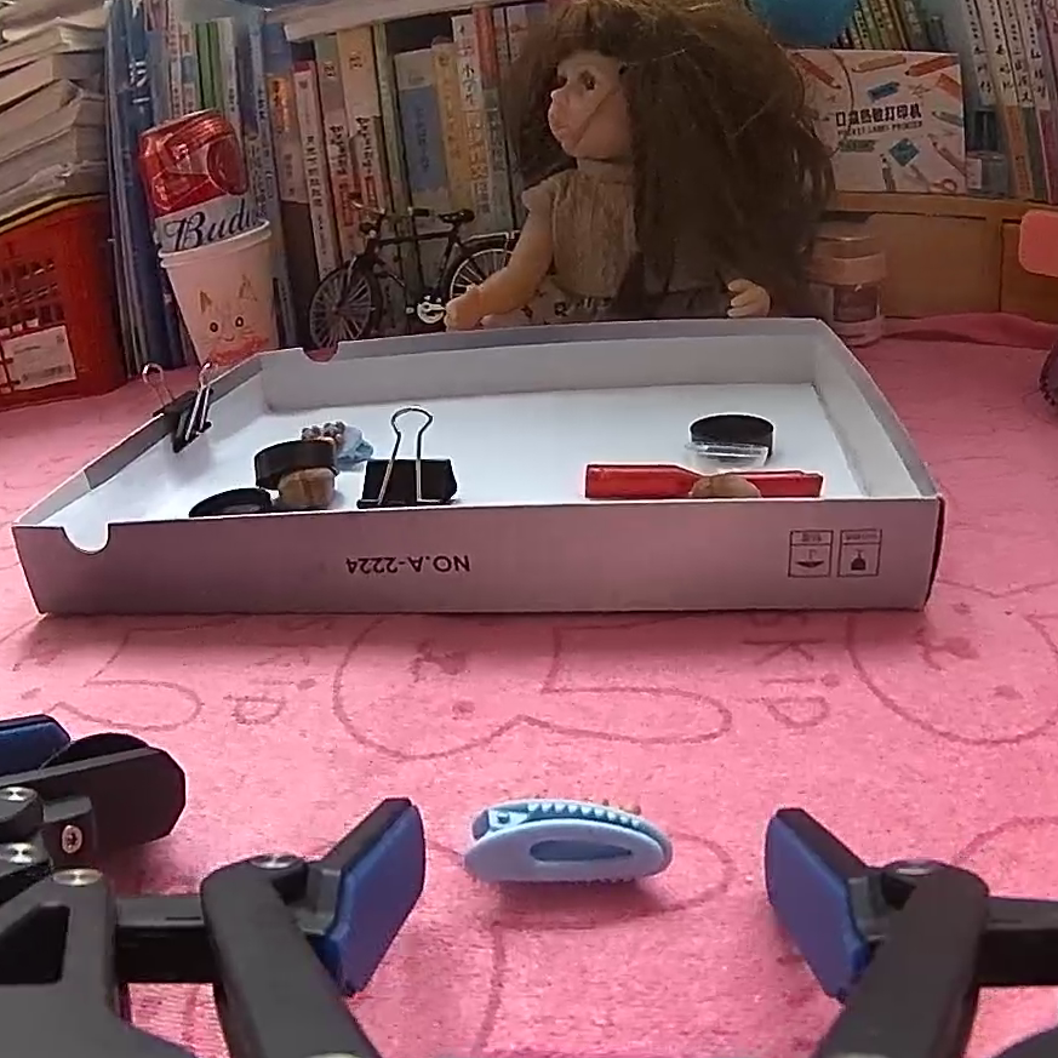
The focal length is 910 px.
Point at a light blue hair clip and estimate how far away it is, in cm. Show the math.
Location: (568, 859)
Opposite edges: (469, 841), (672, 841)
Size in pixels = 672 - 469 = 203 px
Actual size ≈ 3.9 cm
Depth = focal length · actual size / size in pixels = 910 · 3.9 / 203 = 17.5 cm
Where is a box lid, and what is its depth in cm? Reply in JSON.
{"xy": [490, 570], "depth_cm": 25.6}
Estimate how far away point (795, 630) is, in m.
0.250
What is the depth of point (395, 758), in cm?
21.1
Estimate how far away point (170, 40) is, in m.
0.495
